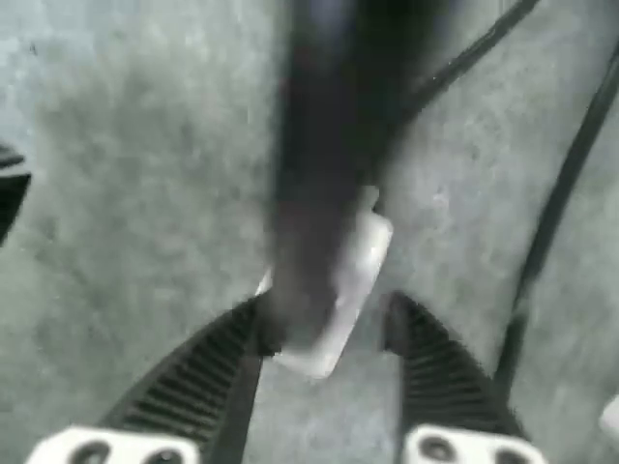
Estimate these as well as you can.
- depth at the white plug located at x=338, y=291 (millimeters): 123
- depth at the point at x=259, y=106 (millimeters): 139
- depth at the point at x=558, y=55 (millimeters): 136
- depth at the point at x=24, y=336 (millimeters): 147
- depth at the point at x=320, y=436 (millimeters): 148
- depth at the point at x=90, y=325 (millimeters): 146
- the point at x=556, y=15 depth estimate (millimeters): 135
